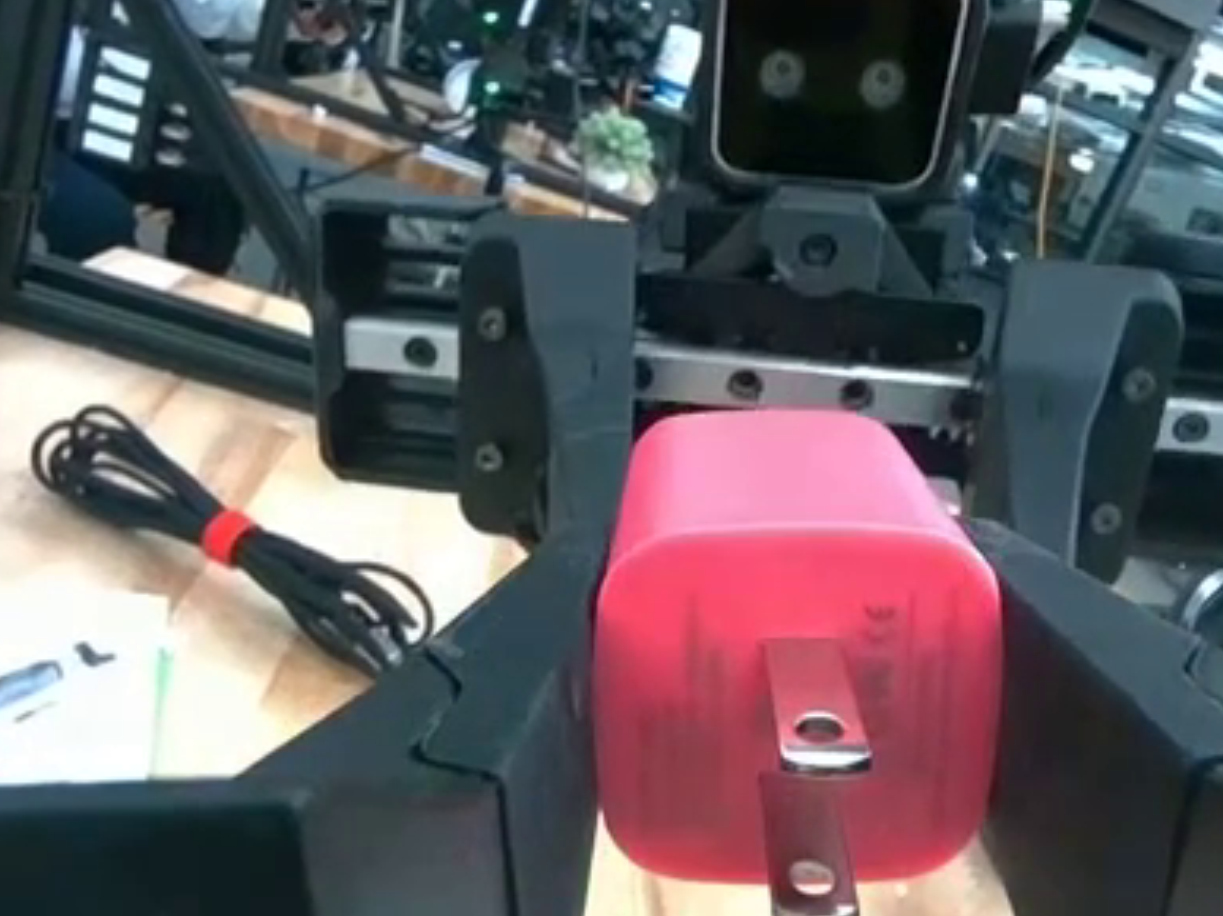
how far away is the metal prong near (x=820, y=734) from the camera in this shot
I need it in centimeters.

7.7 centimeters

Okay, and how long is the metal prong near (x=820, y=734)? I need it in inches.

0.4 inches

